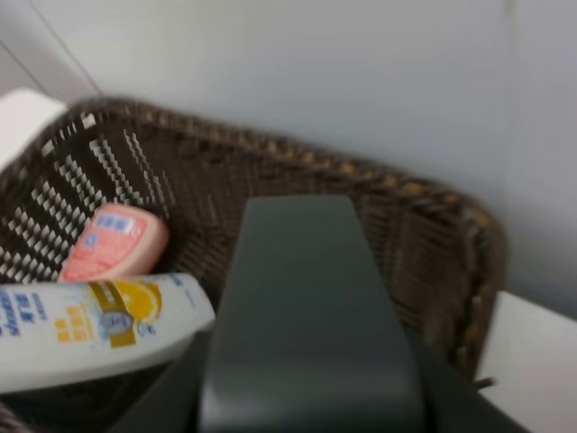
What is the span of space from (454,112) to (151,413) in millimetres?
217

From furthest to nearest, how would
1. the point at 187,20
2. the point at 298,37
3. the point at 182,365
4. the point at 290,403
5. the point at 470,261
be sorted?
the point at 187,20 → the point at 298,37 → the point at 470,261 → the point at 182,365 → the point at 290,403

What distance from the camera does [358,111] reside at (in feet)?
0.983

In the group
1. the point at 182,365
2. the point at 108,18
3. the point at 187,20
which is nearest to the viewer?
the point at 182,365

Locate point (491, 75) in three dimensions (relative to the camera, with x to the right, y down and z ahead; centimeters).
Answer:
(8.6, -6.1, 23.0)

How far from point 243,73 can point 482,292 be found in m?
0.190

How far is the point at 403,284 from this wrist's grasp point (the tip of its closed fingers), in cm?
19.0

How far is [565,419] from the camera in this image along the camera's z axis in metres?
0.255

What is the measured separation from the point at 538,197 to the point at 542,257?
0.048m

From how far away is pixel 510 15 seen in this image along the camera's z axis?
0.669ft

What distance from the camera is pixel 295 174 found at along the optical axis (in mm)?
283

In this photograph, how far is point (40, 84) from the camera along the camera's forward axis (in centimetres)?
54.6

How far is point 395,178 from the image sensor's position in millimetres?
253

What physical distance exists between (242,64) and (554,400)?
0.799 ft

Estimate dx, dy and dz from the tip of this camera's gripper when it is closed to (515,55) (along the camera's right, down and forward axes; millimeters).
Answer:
(85, -95, 96)

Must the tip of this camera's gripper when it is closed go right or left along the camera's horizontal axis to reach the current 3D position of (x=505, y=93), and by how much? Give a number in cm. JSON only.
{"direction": "right", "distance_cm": 8.9}

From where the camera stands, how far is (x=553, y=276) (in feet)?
1.027

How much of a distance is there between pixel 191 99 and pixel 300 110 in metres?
0.105

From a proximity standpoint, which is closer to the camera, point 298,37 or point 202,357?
point 202,357

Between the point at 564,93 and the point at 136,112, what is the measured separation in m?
0.219

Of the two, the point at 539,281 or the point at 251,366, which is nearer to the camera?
the point at 251,366

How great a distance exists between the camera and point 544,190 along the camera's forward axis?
0.886ft

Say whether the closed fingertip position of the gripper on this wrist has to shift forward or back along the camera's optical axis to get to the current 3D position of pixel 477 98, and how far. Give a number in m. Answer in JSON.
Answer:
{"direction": "forward", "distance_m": 0.126}

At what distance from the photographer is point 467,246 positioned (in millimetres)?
236

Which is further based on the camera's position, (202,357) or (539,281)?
(539,281)

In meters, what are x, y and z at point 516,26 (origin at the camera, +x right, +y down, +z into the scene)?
(0.086, -0.073, 0.206)

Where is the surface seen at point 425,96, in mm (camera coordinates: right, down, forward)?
(67, -60, 262)
